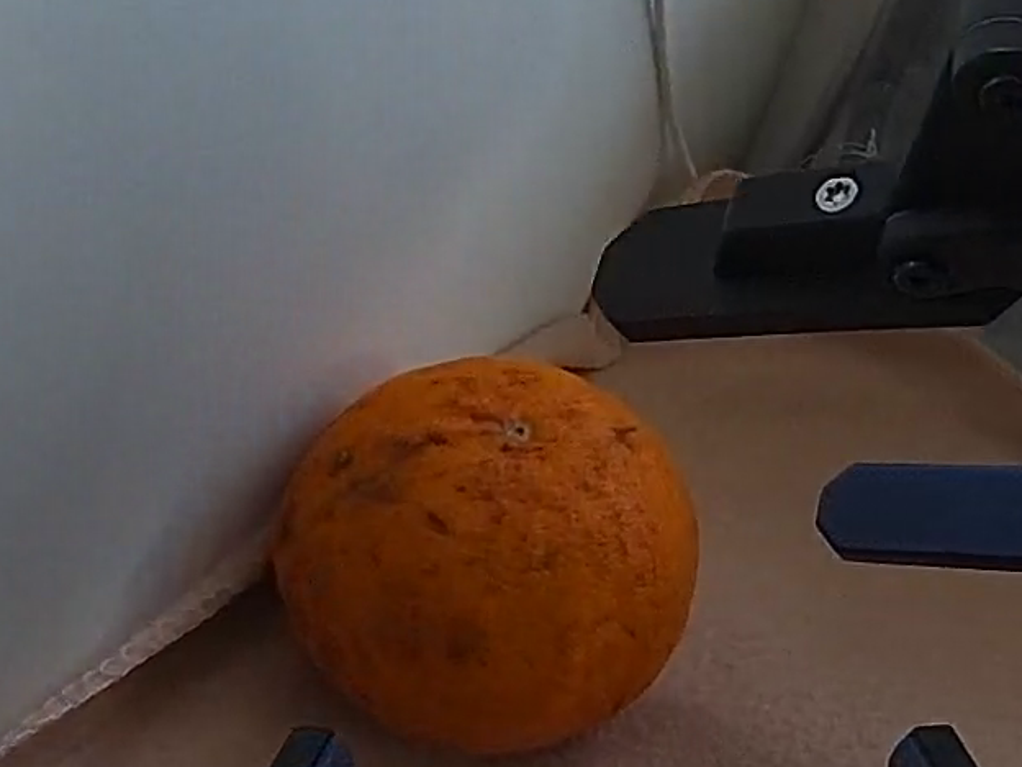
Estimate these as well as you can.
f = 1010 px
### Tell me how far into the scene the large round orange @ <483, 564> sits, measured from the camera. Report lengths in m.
0.146 meters

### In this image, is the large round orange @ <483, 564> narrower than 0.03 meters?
Nope

